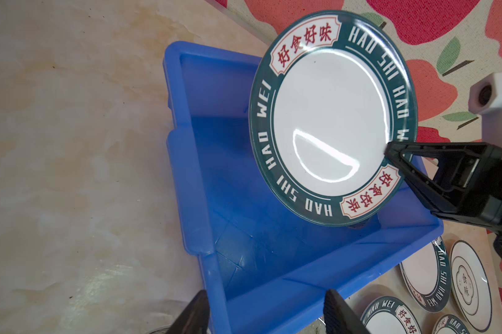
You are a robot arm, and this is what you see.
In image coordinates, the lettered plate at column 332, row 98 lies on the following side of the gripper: right.
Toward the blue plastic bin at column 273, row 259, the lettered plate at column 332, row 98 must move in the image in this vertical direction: down.
